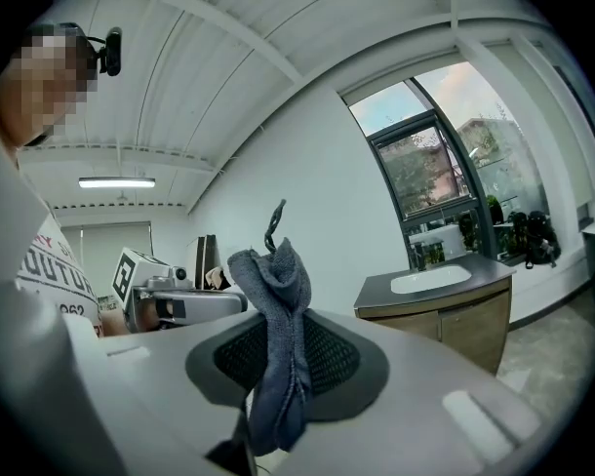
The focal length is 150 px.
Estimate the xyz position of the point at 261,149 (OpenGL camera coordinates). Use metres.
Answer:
(-0.461, 1.161, -1.727)

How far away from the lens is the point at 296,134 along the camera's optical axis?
1415 mm

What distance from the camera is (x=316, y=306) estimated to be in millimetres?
1447

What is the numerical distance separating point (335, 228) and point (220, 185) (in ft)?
7.232

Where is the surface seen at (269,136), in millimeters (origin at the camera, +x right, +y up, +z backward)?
(-345, 1300, -1631)

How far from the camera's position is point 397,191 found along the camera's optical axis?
1.224 meters

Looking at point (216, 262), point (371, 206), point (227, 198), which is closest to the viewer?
point (371, 206)

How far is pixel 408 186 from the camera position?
117.3 cm

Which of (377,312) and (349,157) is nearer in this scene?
(377,312)

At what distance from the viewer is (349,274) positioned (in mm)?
1236

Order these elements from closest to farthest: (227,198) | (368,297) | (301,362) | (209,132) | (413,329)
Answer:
(301,362) < (413,329) < (368,297) < (209,132) < (227,198)

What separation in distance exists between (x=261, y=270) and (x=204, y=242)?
2.917 m

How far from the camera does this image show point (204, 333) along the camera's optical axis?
0.198ft

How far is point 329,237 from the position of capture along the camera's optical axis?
132.3 cm

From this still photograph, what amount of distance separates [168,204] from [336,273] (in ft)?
13.172

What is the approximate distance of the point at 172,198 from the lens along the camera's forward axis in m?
2.691

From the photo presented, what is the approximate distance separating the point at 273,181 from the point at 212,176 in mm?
1454

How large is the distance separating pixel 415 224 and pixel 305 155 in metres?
1.231

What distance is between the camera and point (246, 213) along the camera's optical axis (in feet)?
6.515

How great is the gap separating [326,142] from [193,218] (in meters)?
3.663

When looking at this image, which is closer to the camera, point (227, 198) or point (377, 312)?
point (377, 312)

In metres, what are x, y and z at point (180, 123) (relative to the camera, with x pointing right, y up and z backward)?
(-1.456, 1.448, -1.248)

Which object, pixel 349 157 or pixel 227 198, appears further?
pixel 227 198
